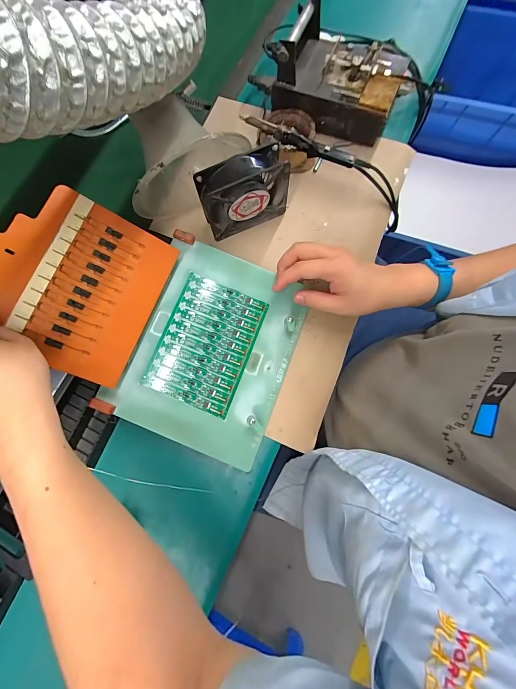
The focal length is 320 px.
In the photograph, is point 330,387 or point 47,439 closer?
point 47,439

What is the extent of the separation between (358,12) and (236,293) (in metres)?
0.949

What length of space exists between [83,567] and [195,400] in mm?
205

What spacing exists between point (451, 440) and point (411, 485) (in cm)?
4.6

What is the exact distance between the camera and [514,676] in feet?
0.593

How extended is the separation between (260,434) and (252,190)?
318mm

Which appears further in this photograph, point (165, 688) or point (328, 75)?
point (328, 75)

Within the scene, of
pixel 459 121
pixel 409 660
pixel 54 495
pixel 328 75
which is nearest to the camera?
pixel 409 660

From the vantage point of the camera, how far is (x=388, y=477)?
28.2 cm

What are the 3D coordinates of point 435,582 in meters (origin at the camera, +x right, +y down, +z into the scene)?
(0.102, 0.136, 0.225)

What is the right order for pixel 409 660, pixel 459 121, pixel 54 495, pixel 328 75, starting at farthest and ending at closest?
pixel 459 121 → pixel 328 75 → pixel 54 495 → pixel 409 660

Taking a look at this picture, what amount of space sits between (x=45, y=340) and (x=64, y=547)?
0.210 meters

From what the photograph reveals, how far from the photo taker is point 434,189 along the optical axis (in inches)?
42.16

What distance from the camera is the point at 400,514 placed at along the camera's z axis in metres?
0.250

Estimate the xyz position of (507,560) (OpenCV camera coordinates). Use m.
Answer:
(0.123, 0.105, 0.194)

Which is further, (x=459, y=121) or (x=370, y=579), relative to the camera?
(x=459, y=121)

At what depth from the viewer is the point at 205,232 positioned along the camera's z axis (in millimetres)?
513

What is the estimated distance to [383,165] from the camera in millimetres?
484

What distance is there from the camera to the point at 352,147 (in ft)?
1.639

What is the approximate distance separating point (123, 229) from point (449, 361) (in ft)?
1.276

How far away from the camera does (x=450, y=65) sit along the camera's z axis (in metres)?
0.981

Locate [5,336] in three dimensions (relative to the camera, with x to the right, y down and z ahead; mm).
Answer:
(-246, -10, 288)

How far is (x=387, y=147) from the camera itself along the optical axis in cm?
49.5
